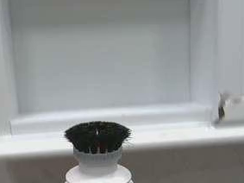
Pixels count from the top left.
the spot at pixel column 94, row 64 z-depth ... 49.8 cm
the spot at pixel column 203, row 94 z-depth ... 46.9 cm
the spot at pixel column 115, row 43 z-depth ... 50.2 cm
